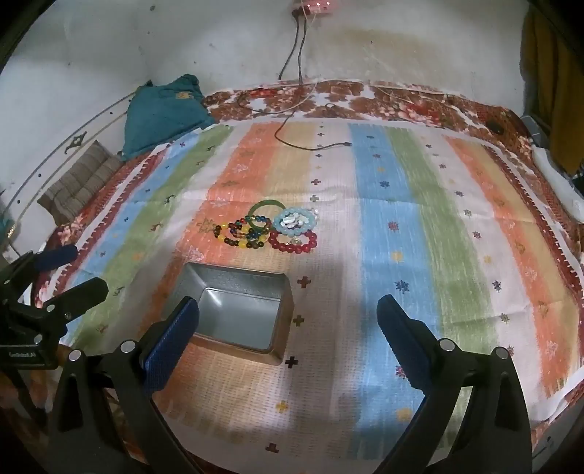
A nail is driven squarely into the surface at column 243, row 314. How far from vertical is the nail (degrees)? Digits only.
6

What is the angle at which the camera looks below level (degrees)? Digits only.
50

